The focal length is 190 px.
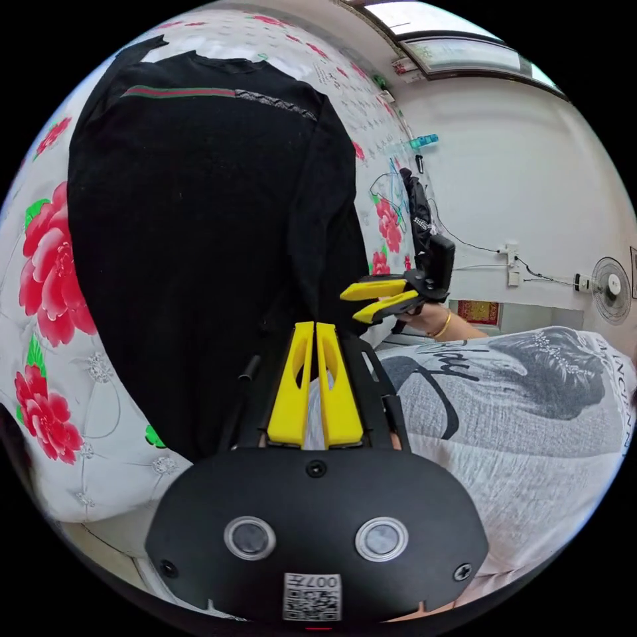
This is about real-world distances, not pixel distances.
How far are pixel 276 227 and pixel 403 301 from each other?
20.9 centimetres

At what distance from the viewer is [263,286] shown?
0.225 m

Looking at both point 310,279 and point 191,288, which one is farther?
point 310,279

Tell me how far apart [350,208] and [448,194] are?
1288mm

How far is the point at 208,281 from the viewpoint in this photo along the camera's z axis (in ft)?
0.580

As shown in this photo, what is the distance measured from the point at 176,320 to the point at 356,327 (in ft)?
1.055

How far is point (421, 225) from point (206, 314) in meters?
0.895

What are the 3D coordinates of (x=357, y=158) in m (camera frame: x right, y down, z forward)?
(0.105, -0.465, 0.396)

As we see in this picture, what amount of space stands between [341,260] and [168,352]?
0.310m

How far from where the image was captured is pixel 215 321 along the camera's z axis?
18.6cm

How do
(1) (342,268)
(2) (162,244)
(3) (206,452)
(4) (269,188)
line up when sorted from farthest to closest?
(1) (342,268), (4) (269,188), (3) (206,452), (2) (162,244)

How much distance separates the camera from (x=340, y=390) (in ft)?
0.259

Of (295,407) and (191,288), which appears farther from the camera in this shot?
(191,288)

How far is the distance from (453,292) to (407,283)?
4.214 feet

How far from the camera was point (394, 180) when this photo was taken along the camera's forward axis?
1.913 ft

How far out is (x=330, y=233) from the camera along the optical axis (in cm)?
31.3

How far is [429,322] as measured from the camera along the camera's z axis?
1.083 feet

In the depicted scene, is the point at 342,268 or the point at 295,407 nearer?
the point at 295,407

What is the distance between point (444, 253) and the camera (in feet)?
0.766

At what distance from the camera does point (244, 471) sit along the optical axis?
43 millimetres

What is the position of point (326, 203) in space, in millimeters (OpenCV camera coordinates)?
(11, -220, 298)

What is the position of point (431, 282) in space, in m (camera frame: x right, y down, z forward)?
(0.187, -0.071, 0.279)

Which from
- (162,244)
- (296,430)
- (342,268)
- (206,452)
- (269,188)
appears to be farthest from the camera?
(342,268)
